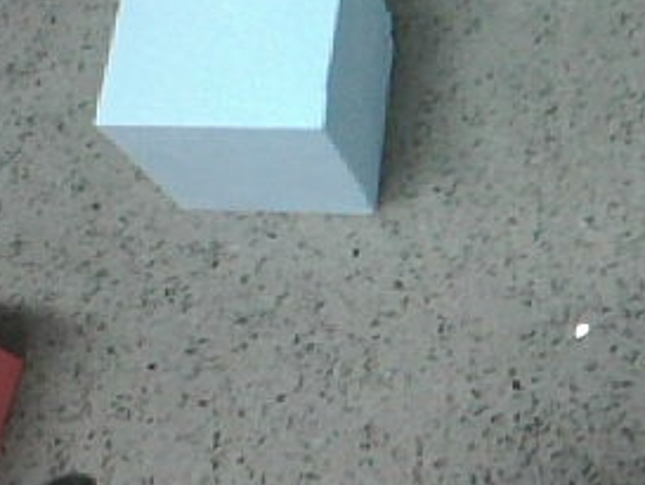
viewer distance to pixel (480, 95): 14 inches.
pixel (454, 346) distance to camera: 13 inches.
pixel (64, 450) observed depth: 13 inches.
real distance pixel (641, 67) to pixel (64, 450): 8 inches.
camera range to pixel (452, 285): 13 inches.
